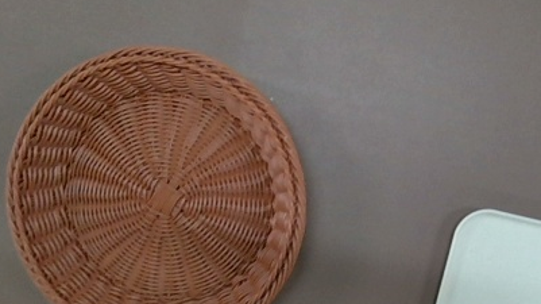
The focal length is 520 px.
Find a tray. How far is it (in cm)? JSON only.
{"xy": [522, 277], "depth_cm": 54.7}
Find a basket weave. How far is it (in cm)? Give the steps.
Location: (157, 189)
Endpoints: (8, 199), (304, 199)
Span in pixels = 304 − 8 = 296 px
True span ≈ 28.8 cm
Distance = focal length × true span ÷ span in pixels = 520 × 28.8 ÷ 296 = 50.6 cm
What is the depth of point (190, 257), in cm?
54.5
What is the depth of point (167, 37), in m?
0.54
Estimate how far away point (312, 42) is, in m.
0.53
